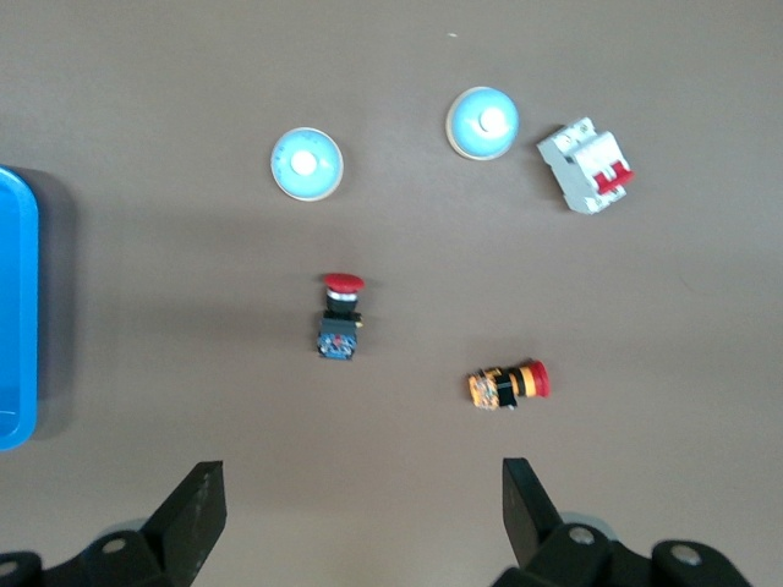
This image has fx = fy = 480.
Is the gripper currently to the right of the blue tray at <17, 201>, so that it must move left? Yes.
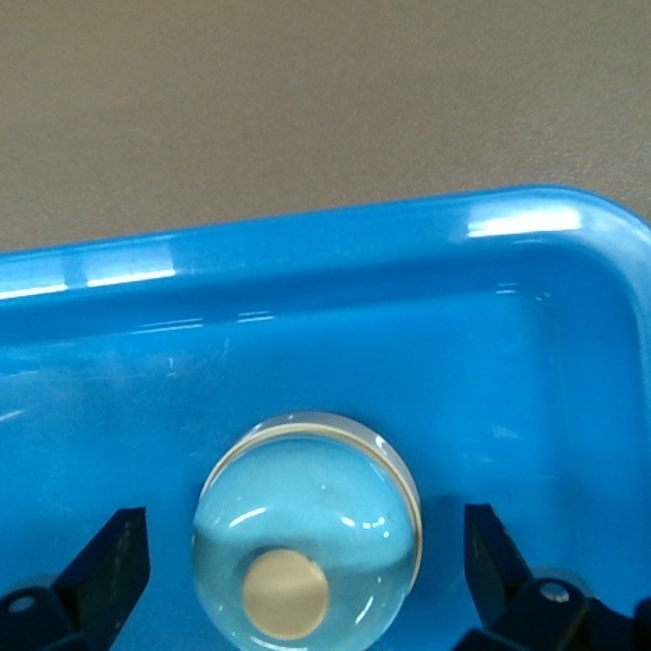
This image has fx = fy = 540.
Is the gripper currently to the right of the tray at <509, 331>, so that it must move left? No.
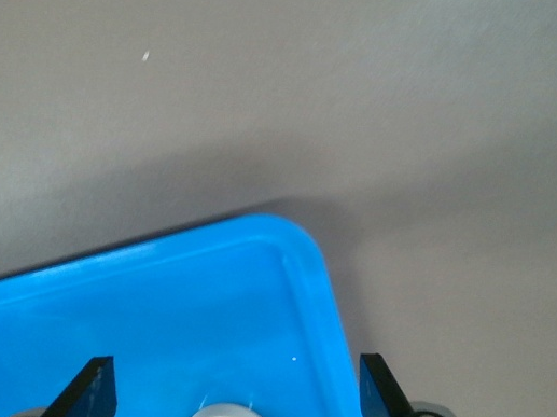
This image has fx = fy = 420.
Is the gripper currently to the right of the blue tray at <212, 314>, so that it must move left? Yes.
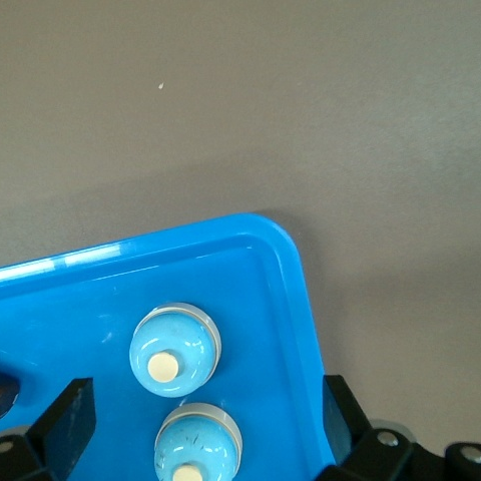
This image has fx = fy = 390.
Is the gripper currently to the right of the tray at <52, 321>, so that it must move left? Yes.
